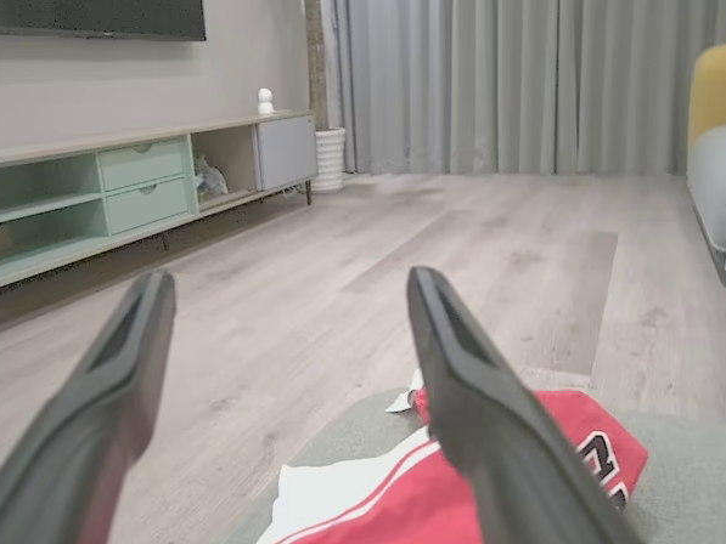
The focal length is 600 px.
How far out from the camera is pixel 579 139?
3.563 m

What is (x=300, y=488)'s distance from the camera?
0.401 meters

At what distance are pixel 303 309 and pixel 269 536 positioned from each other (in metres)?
1.394

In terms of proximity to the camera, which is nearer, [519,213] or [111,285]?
[111,285]

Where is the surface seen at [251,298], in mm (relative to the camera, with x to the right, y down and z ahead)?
(-346, 80, 1824)

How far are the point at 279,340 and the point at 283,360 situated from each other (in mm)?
119

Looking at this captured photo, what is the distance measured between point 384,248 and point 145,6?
138.6cm

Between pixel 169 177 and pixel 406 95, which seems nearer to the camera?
pixel 169 177

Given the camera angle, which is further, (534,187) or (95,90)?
(534,187)

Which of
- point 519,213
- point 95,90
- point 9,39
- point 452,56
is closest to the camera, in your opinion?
point 9,39

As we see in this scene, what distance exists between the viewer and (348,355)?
1436 millimetres

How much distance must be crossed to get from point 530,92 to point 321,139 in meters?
1.278

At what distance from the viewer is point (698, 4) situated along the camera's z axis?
3168 millimetres

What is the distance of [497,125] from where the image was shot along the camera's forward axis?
3.708 meters

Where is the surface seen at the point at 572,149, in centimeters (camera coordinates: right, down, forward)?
(120.8, -71.8, 359.5)

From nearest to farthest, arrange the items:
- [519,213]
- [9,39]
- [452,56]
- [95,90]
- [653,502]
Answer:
[653,502]
[9,39]
[95,90]
[519,213]
[452,56]

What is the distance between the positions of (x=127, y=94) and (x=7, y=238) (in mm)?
848

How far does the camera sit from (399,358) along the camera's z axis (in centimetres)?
140.5

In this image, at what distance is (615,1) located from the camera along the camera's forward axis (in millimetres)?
3298

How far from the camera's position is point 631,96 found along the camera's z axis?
11.159 feet

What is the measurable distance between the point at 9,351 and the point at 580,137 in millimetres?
3165

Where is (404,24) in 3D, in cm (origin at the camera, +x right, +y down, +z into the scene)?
(26.3, -157.6, 375.6)

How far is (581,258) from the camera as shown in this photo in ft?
6.764
